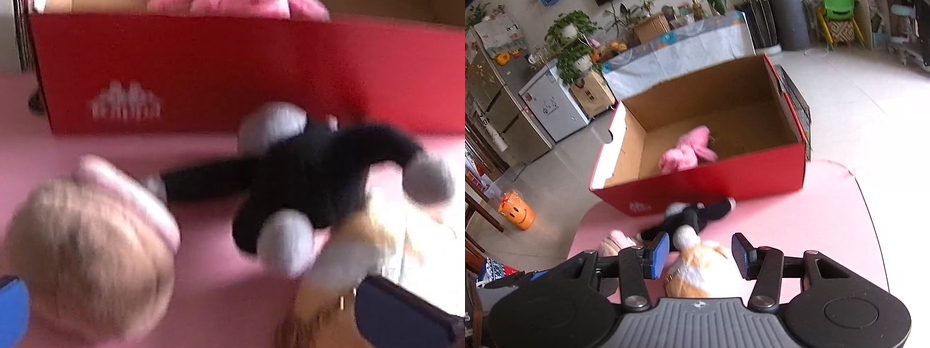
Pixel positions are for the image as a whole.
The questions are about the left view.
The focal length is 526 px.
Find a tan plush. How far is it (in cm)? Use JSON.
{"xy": [89, 258], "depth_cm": 20.8}
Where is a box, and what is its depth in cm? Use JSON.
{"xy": [300, 86], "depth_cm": 29.1}
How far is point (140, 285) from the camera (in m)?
0.21
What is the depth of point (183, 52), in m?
0.26
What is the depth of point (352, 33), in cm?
24.9
